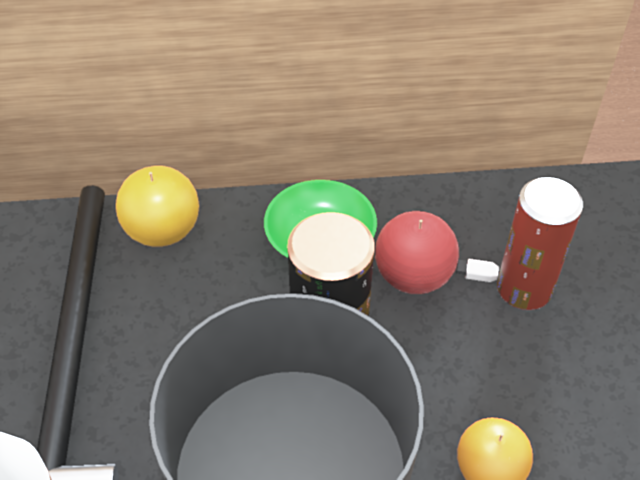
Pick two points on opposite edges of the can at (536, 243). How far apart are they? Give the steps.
Real size ≈ 5.2 cm
Edges: (509, 236), (567, 251)
Size in the image = √((567 − 509)² + (251 − 236)²) = 60 px
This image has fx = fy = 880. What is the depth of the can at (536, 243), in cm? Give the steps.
Depth = focal length × real size / size in the image = 880 × 5.2 / 60 = 76.3 cm
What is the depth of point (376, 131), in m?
1.310
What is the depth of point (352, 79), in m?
1.228
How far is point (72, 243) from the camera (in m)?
0.864
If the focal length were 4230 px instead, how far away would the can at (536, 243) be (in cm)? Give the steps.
Depth = focal length × real size / size in the image = 4230 × 5.2 / 60 = 366.6 cm
